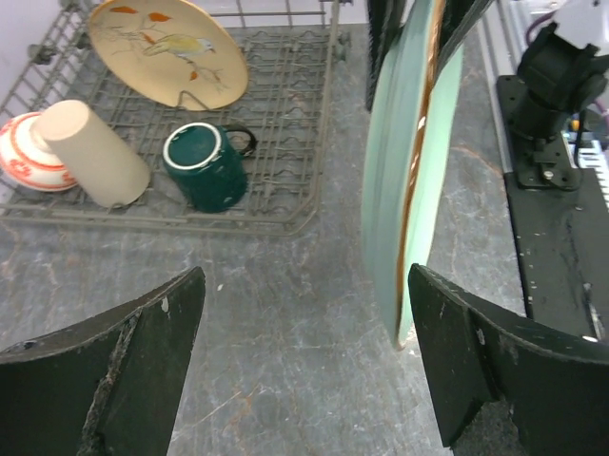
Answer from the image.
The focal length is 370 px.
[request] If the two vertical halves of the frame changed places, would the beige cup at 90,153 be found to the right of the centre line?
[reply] Yes.
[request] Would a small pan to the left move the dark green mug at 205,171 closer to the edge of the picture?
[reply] No.
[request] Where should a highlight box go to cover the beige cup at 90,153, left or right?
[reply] Left.
